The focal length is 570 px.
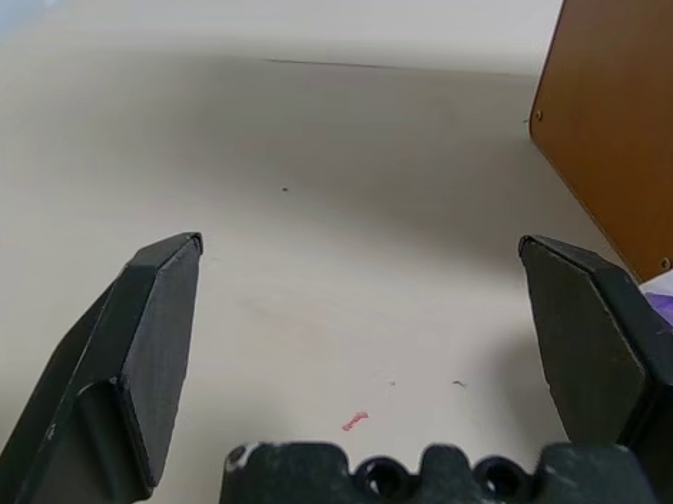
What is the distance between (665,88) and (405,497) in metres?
0.210

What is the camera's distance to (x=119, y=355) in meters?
0.069

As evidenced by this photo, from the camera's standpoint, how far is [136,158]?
271mm

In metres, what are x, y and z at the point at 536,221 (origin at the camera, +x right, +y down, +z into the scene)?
(0.084, -0.013, 0.238)

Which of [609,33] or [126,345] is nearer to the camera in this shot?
[126,345]

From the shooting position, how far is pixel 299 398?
15.9 cm

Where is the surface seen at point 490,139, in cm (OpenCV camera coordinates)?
(8.3, -6.1, 30.2)

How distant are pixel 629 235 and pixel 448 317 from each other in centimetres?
10.1

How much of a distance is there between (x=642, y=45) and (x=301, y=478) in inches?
9.19

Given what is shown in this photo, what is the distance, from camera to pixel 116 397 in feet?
0.220

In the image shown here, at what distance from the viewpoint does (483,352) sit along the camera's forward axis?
0.580 ft

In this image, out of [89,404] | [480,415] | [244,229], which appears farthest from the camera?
[244,229]

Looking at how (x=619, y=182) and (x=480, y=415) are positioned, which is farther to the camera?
(x=619, y=182)

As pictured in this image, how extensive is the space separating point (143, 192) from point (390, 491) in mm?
208

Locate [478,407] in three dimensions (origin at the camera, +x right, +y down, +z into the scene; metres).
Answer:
(0.040, 0.043, 0.159)

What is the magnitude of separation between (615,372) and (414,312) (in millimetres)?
114

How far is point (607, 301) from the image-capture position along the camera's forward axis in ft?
0.261

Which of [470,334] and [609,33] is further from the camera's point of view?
[609,33]

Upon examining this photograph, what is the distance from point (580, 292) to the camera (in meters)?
0.086

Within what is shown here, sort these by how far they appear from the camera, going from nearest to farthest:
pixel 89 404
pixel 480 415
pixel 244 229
pixel 89 404, pixel 480 415, pixel 244 229

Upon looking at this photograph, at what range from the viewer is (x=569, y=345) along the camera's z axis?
0.294ft

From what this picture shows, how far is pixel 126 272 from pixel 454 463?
52mm

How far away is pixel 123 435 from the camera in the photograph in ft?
0.232
